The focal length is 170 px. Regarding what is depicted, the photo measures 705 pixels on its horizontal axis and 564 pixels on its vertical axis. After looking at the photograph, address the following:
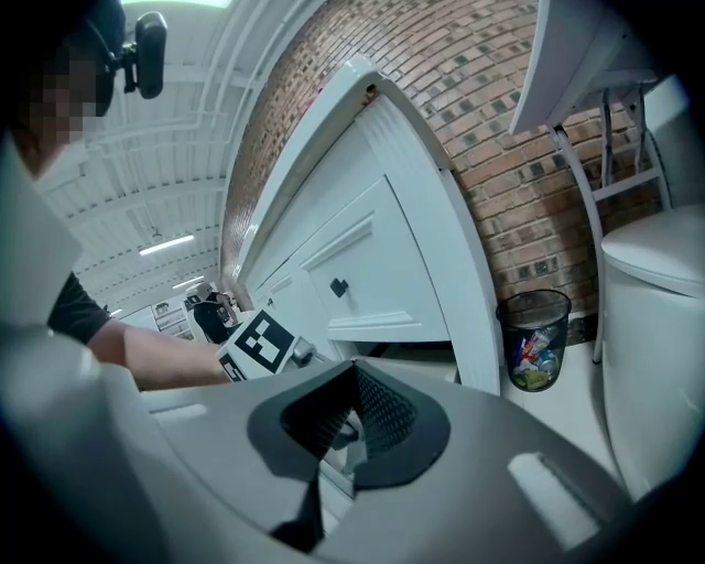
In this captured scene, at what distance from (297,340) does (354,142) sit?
26.3 cm

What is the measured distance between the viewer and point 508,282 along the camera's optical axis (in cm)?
46.9

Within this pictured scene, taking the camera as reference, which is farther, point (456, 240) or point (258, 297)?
point (258, 297)

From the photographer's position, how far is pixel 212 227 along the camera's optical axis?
3.23m

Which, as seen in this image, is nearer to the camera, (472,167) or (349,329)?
(349,329)

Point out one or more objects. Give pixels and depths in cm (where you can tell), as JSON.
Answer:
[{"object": "cabinet", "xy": [379, 264], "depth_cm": 22.8}, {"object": "mesh waste bin", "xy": [534, 337]}]

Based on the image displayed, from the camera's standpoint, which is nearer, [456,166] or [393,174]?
[393,174]

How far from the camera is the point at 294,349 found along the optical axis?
0.18 m

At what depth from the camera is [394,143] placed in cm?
15.3

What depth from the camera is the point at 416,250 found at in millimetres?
185

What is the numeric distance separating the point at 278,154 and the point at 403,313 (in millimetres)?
1461

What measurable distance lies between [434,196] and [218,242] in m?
5.40

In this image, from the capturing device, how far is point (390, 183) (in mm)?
175

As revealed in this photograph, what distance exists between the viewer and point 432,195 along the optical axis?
0.497 feet

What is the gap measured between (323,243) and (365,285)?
0.10 meters

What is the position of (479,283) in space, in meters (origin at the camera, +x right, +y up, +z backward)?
(0.130, -0.004, -0.149)

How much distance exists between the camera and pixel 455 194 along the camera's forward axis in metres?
0.46

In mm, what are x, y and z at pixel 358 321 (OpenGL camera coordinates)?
(7, -75, -299)
